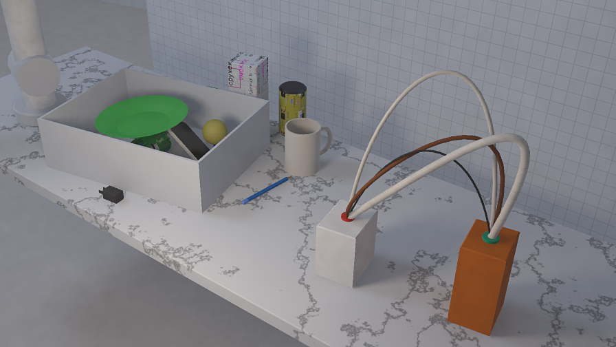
<question>Would you say the point at x=499, y=216 or the mug at x=304, y=146 is farther from the camera?</question>
<answer>mug at x=304, y=146</answer>
<question>At what distance from the camera does the ball at x=214, y=131 appear, in meters? A rough figure will do.</question>
<answer>1.5</answer>
<question>What depth does the camera see the plate at x=141, y=116 at, in meters? A rough figure will do.</question>
<answer>1.6</answer>
<question>Report the depth value at the point at x=555, y=14. Answer in meters. A rough figure will do.</question>
<answer>1.5</answer>
<question>The point at x=205, y=195 is less than 0.6 metres from camera, true? (yes/no)</question>
<answer>no</answer>
<question>From the camera, how far is the pen at x=265, y=190, in meters? A rough figure will do.</question>
<answer>1.5</answer>
